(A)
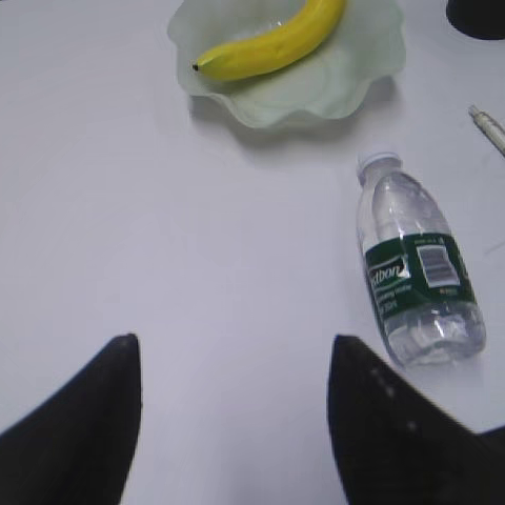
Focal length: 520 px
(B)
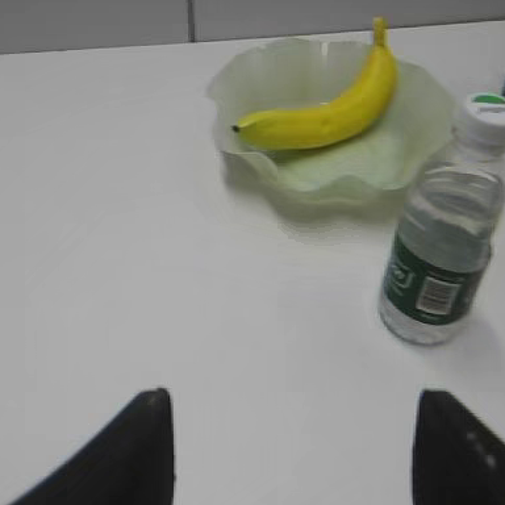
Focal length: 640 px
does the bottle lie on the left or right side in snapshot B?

Right.

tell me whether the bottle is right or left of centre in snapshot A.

Right.

